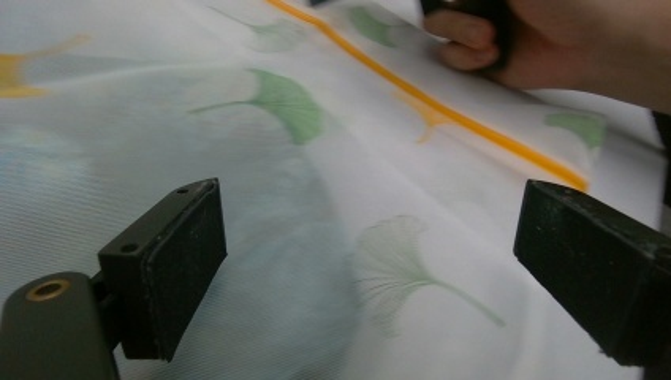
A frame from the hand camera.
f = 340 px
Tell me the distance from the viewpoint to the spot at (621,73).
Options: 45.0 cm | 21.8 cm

21.8 cm

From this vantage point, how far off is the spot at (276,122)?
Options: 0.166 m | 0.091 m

0.166 m

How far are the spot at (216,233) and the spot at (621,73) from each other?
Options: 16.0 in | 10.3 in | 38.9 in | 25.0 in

10.3 in

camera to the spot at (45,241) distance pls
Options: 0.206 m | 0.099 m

0.099 m

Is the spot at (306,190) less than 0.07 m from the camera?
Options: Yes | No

No

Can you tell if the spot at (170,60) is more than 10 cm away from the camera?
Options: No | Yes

Yes

